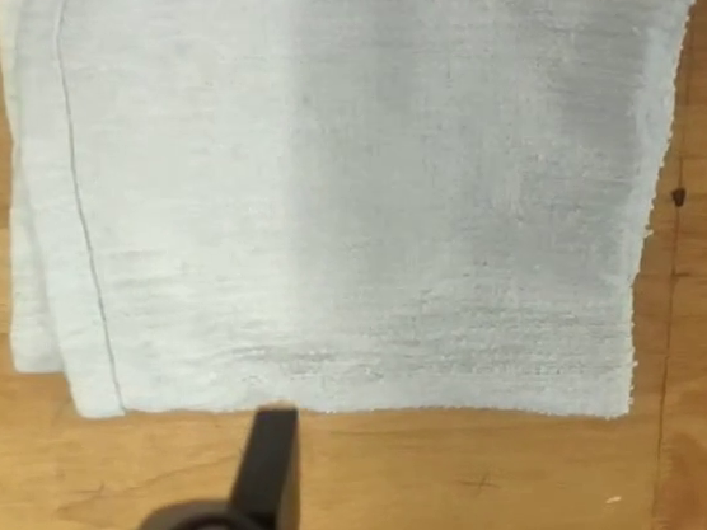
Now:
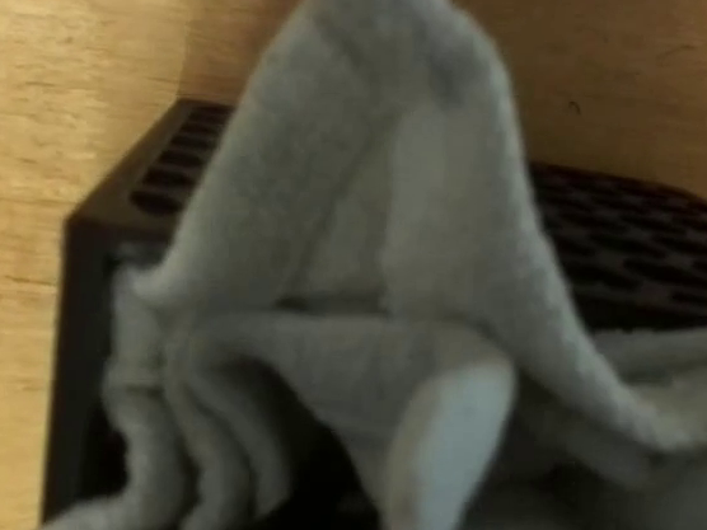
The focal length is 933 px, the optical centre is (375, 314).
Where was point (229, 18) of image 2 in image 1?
out of view
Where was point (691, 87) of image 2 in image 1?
out of view
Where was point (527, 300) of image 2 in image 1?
out of view
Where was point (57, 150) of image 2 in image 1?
out of view
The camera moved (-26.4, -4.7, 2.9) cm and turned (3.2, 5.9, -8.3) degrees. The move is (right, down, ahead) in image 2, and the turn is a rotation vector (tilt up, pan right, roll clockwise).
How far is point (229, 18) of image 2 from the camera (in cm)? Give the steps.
In image 1: out of view, so can't triangulate
Estimated depth ≈ 22.6 cm
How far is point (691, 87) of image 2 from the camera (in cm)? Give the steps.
In image 1: out of view, so can't triangulate
Estimated depth ≈ 24.2 cm
